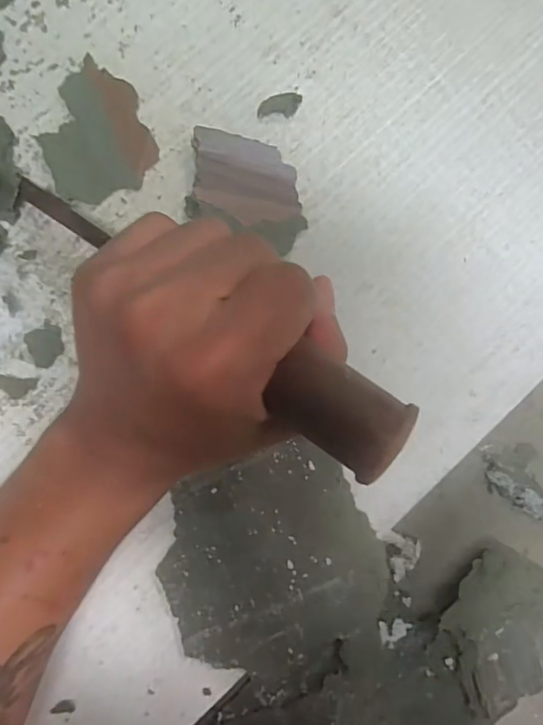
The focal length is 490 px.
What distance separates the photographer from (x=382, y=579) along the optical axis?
0.270 metres

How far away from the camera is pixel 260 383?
0.541ft

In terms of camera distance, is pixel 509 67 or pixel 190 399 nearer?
pixel 190 399

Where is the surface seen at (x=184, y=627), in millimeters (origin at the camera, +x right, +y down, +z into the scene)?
(-46, 139, 259)

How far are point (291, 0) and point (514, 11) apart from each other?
0.128m

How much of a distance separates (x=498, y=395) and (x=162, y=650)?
22.9cm

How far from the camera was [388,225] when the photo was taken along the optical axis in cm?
27.4

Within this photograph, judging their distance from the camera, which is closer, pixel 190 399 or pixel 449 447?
pixel 190 399

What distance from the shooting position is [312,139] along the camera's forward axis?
0.273m

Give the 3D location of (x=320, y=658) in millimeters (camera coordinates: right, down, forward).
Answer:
(31, 188, 314)

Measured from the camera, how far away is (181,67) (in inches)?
10.55

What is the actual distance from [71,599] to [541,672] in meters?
0.310

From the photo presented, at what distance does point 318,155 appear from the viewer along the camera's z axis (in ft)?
0.895

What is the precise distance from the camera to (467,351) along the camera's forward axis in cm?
27.6

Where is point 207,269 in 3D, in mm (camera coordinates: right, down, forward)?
(-23, -33, 174)

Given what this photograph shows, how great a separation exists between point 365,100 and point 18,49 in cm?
18.8

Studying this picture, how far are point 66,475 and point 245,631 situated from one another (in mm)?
133

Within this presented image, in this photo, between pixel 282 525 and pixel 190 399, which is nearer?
pixel 190 399

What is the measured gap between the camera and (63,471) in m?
0.202

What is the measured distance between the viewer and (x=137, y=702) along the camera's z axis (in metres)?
0.260
